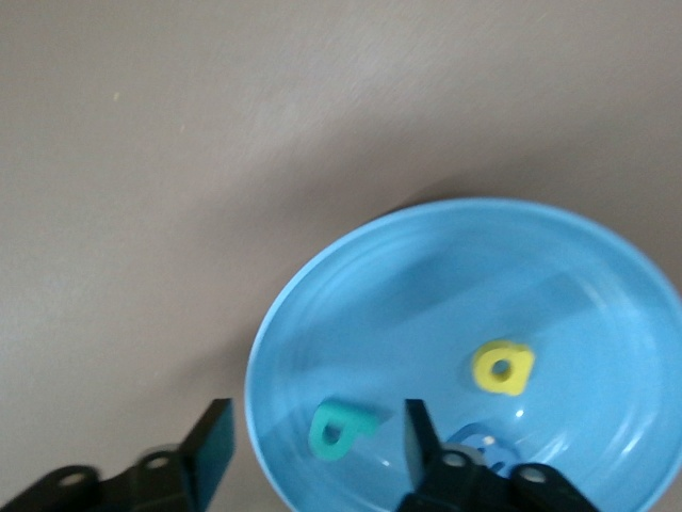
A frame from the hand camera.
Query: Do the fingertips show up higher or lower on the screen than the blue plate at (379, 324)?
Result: lower
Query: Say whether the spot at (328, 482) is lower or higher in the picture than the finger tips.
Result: lower
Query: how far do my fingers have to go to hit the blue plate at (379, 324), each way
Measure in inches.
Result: 1.1 right, then 1.1 up, then 1.4 forward
